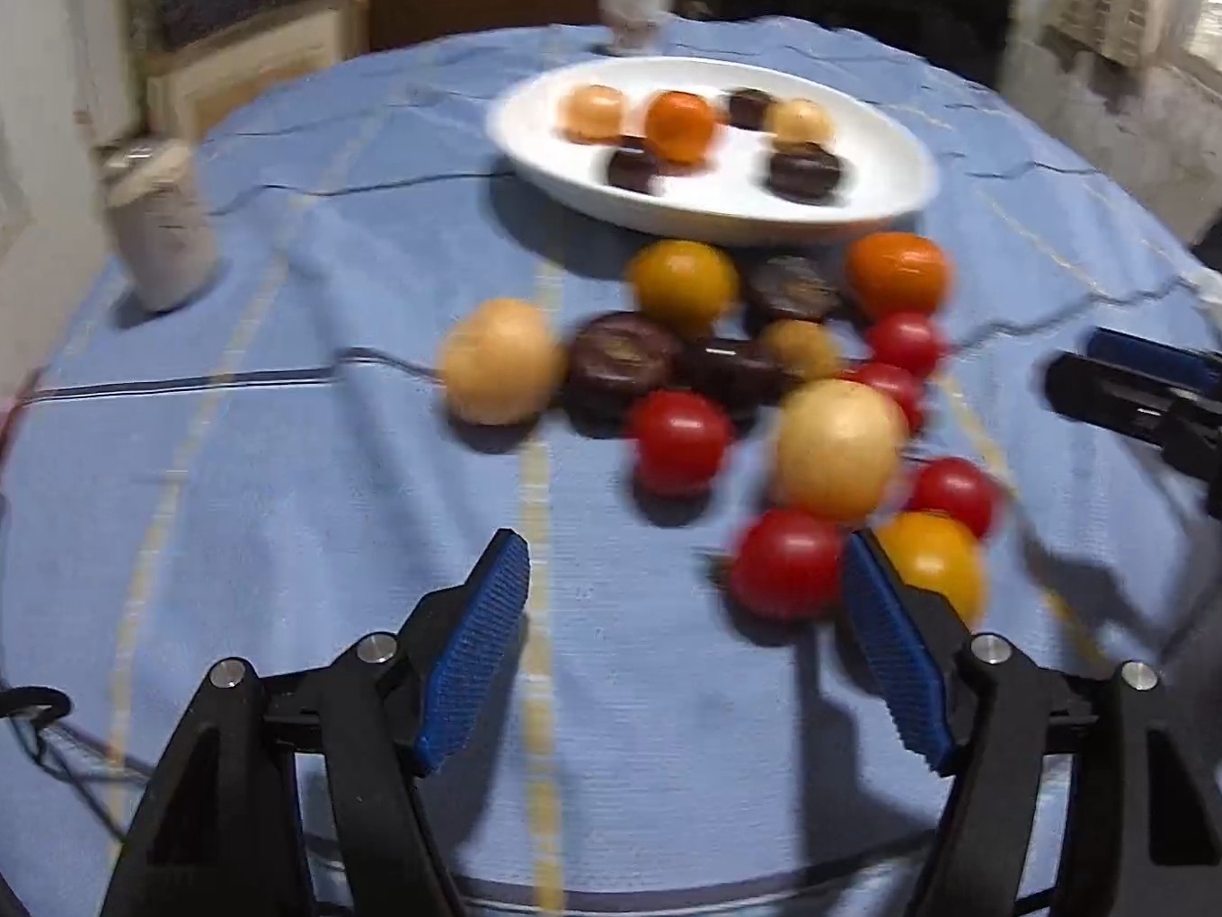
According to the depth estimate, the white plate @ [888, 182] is 30 cm from the camera.
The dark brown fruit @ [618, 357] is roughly 3 cm across.
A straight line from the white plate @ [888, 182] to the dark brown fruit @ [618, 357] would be 22 cm long.
